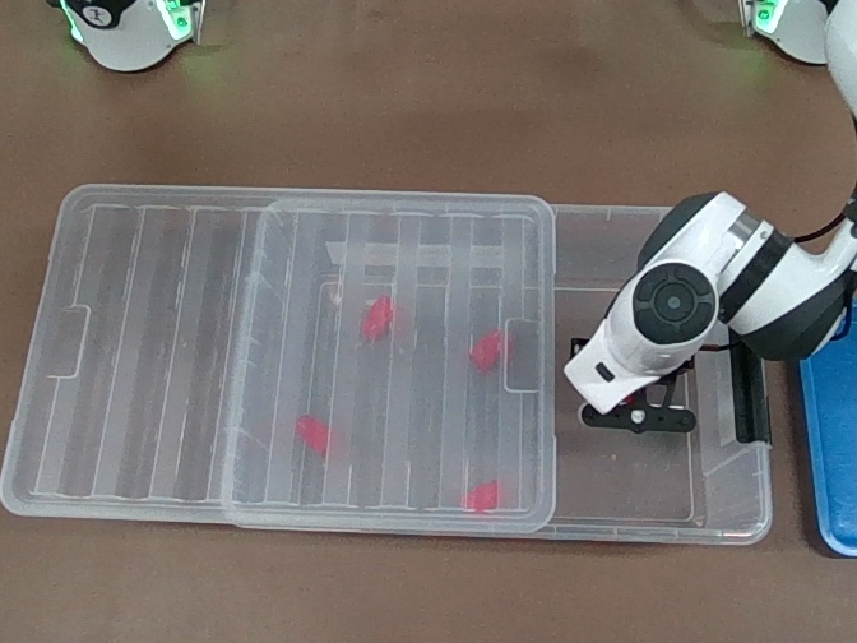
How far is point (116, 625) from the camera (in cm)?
101.6
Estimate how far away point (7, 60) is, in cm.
131.8
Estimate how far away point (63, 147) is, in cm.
126.0
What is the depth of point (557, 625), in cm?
100.7
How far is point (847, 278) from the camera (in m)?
0.719
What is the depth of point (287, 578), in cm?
103.7
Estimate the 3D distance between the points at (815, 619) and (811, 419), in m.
0.247
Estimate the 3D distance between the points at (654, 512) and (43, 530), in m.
0.788
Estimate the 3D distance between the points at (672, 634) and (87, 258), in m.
0.835
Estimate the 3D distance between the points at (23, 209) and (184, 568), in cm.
59.6
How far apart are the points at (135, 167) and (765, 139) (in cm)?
95.6
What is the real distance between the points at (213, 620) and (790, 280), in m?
0.780
